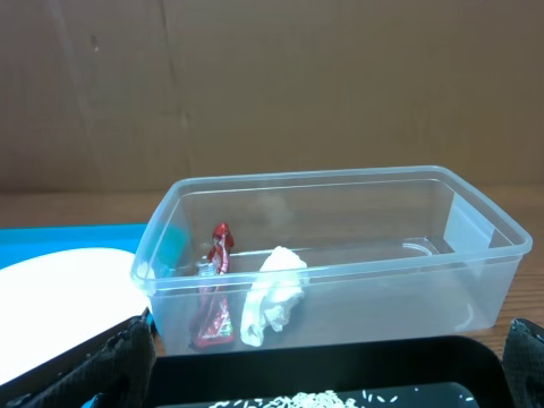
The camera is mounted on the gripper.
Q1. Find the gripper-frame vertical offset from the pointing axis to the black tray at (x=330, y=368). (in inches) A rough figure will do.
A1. down: 6 in

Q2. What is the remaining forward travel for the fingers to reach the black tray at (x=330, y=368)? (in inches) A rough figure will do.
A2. 5 in

